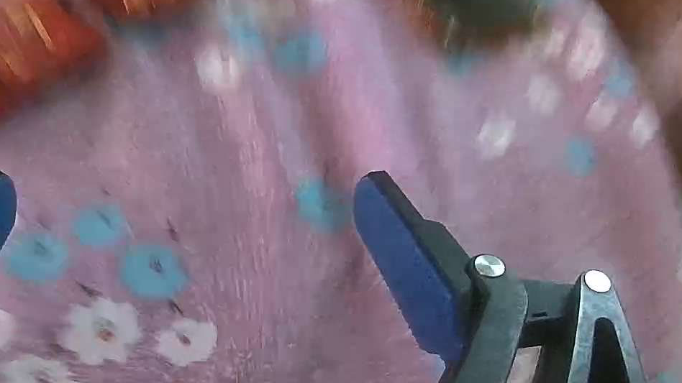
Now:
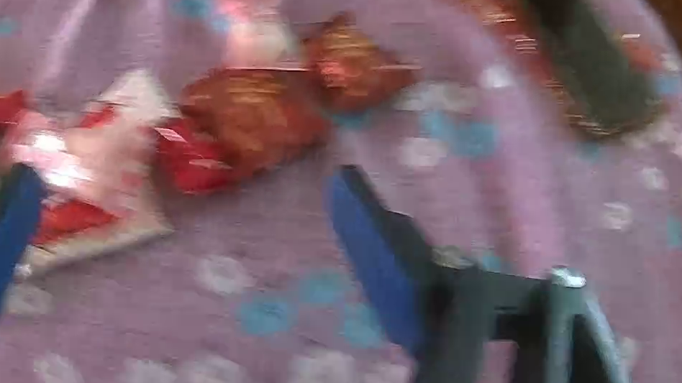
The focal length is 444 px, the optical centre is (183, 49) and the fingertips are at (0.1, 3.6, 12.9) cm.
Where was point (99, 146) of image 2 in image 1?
out of view
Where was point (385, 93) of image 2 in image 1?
[182, 5]
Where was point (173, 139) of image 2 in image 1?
out of view
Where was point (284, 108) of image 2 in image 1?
[53, 26]
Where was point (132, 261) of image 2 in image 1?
out of view
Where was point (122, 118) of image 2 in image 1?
out of view
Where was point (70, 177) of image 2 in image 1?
out of view
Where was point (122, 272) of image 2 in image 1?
out of view
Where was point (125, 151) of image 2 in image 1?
out of view
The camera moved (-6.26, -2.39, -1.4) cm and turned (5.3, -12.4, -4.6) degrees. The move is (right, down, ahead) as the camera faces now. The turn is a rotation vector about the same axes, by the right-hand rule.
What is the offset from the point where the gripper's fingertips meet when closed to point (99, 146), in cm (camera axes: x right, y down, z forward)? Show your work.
Match in image 1: out of view, so can't triangulate
Depth by eye ~ 18.7 cm
Right of the camera = (x - centre x) * depth / focal length = (99 - 183) * 18.7 / 444 = -3.5 cm
Down from the camera = (y - centre y) * depth / focal length = (146 - 49) * 18.7 / 444 = 4.1 cm
From the fingertips = (right, down, depth) - fingertips = (-3.5, 4.1, 18.7) - (0.1, 3.6, 12.9) = (-3.6, 0.5, 5.8) cm
Between the fingers? no
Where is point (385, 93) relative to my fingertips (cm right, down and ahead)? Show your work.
Match in image 1: (182, 5)
Lens distortion: too large to triangulate
Depth by eye ~ 21.1 cm
Right of the camera ~ 10.4 cm
Down from the camera ~ 2.3 cm
From the fingertips = (right, down, depth) - fingertips = (10.4, 2.3, 21.1) - (0.1, 3.6, 12.9) = (10.3, -1.3, 8.2) cm
Between the fingers? no
